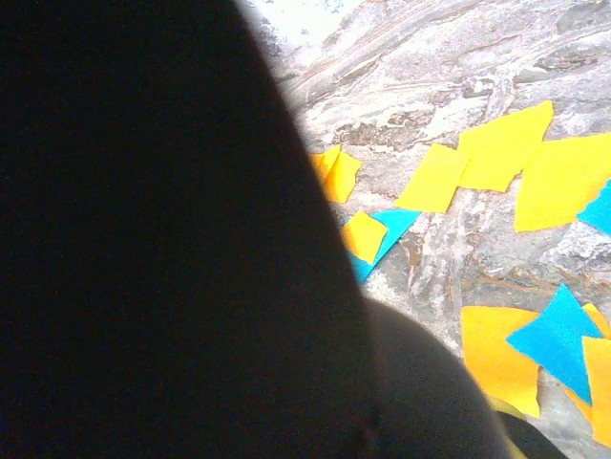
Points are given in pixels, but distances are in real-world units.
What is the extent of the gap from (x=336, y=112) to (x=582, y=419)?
35.6 centimetres

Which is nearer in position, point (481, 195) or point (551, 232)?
point (551, 232)

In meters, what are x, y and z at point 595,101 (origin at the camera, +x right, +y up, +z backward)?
(0.194, 0.086, -0.248)

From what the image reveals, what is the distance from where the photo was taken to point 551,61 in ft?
0.912

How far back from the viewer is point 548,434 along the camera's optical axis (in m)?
0.207

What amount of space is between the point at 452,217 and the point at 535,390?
130mm

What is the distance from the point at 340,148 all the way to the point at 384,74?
0.092 metres

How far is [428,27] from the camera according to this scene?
1.246 ft

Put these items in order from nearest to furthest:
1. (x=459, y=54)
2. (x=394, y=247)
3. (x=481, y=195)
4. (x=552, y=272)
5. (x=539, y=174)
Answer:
(x=552, y=272) < (x=539, y=174) < (x=481, y=195) < (x=394, y=247) < (x=459, y=54)

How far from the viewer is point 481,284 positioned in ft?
0.849

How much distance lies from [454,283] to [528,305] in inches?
1.97

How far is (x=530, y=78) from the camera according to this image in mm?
285

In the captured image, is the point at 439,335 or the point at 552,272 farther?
the point at 439,335

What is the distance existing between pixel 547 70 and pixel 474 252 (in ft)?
0.489

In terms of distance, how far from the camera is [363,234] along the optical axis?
0.344 m

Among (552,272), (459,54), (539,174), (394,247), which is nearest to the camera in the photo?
(552,272)

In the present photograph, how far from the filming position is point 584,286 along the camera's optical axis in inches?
8.58

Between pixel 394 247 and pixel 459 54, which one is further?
pixel 459 54

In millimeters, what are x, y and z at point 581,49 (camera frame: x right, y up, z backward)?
(198, 130, -265)

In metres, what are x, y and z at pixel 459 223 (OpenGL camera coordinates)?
(0.117, 0.005, -0.285)

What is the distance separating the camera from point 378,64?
1.355 feet

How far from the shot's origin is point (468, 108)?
0.315m

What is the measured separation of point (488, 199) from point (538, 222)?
0.131 feet
